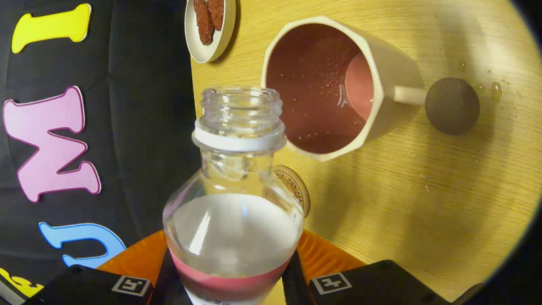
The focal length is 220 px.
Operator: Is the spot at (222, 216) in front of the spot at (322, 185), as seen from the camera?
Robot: Yes
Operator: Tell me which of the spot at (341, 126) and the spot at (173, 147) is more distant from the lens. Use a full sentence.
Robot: Between the spot at (341, 126) and the spot at (173, 147), the greater distance from the camera belongs to the spot at (173, 147).
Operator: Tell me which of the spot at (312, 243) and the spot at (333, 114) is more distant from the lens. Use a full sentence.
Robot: Of the spot at (312, 243) and the spot at (333, 114), the one sitting further away is the spot at (333, 114).
